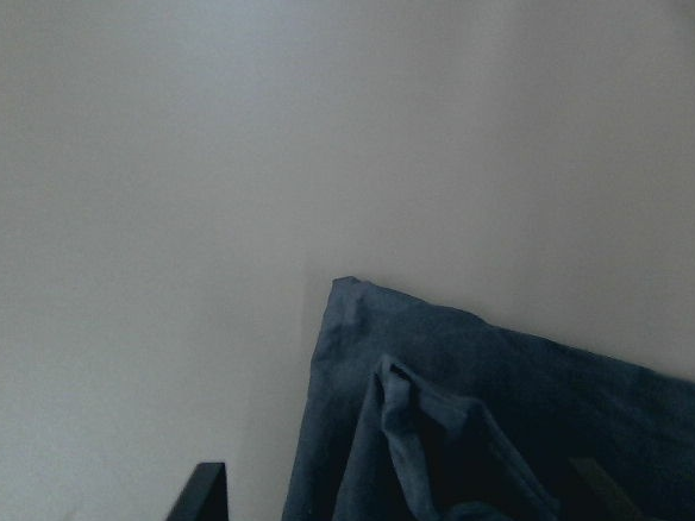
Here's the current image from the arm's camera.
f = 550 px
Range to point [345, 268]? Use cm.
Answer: 30.0
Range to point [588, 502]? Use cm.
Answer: 12.5
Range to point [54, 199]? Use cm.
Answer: 30.5
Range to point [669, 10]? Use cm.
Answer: 34.5
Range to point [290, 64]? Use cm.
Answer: 34.4
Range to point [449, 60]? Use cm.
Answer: 34.2
